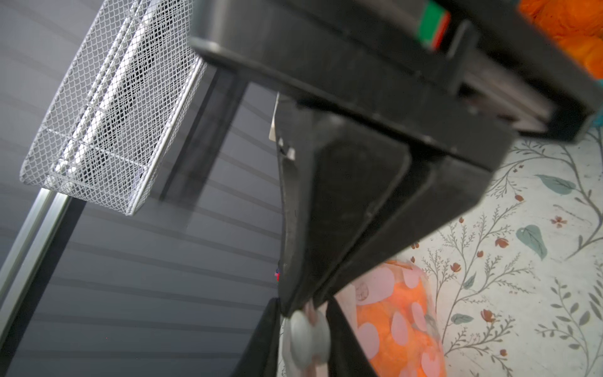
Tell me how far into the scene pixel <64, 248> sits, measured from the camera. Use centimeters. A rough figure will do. Its depth is about 34 cm.
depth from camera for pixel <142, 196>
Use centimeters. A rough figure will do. 29 cm.
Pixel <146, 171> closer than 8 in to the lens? No
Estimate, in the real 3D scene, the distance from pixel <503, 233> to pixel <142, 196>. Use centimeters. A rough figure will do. ~46 cm
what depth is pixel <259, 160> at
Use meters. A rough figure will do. Pixel <259, 160> sits about 0.47 m away.
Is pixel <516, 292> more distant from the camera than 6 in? Yes
